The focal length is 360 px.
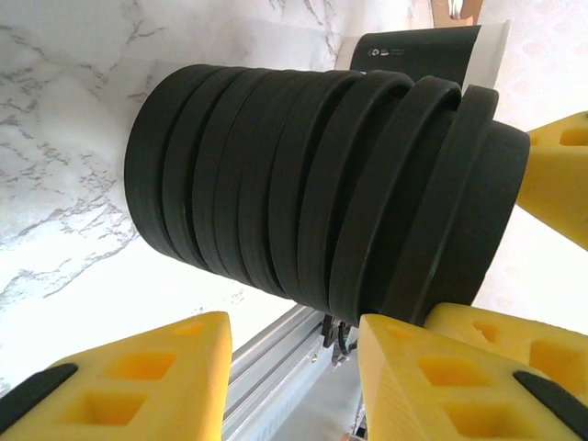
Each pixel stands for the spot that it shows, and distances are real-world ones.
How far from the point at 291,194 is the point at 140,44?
0.260 feet

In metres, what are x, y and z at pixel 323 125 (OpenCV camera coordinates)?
(0.009, -0.027, 0.103)

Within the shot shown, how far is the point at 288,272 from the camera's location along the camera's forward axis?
0.11m

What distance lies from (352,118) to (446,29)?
0.20 metres

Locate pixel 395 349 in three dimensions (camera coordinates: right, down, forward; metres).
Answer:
(0.020, 0.026, 0.071)

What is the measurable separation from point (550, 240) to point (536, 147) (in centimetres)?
66.7

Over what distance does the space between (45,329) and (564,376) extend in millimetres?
148

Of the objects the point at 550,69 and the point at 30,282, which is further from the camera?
the point at 550,69

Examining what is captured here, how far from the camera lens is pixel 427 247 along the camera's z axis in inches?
3.44

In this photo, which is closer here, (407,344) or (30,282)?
(407,344)

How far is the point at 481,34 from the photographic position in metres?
0.23

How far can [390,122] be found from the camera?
9.4cm

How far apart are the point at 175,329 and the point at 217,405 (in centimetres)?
2.1

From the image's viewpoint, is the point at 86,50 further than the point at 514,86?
No

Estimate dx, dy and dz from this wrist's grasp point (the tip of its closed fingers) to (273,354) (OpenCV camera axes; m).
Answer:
(-0.018, 0.086, 0.211)

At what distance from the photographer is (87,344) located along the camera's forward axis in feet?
0.44

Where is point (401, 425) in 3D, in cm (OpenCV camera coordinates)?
(1.8, 3.5, 6.0)

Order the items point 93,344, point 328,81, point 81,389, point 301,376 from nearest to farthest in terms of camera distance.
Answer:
point 81,389 < point 328,81 < point 93,344 < point 301,376

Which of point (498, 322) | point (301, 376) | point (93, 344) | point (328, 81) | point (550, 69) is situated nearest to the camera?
point (498, 322)

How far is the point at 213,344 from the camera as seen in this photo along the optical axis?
77 mm

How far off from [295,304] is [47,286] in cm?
22.8

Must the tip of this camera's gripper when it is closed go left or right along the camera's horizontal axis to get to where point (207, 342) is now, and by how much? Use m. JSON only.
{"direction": "left", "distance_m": 0.018}

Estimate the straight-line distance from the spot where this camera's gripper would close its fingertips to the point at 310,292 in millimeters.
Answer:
17

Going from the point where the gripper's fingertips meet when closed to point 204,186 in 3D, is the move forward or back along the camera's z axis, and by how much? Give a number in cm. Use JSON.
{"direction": "forward", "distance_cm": 2.0}

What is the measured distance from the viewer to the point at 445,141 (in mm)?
91

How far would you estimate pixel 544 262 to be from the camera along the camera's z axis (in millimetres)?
669

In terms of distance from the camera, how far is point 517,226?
26.79 inches
